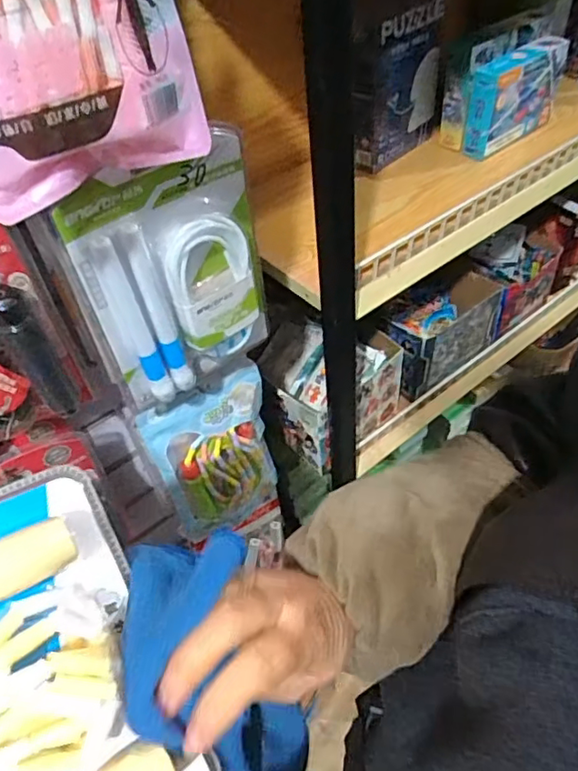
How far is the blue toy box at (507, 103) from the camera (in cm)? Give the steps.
Edge pixels: (545, 51), (465, 155)
Physical size ≈ 20.1 cm
Size in pixels = sqrt((545 - 465)^2 + (155 - 51)^2) = 131 px
Focal length ≈ 570 px
Distance = focal length * physical size / size in pixels = 570 * 20.1 / 131 = 87.5 cm
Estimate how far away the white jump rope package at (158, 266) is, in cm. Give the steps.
Edge pixels: (105, 171), (195, 387)
Physical size ≈ 21.3 cm
Size in pixels = sqrt((195 - 105)^2 + (387 - 171)^2) = 234 px
Distance = focal length * physical size / size in pixels = 570 * 21.3 / 234 = 51.9 cm
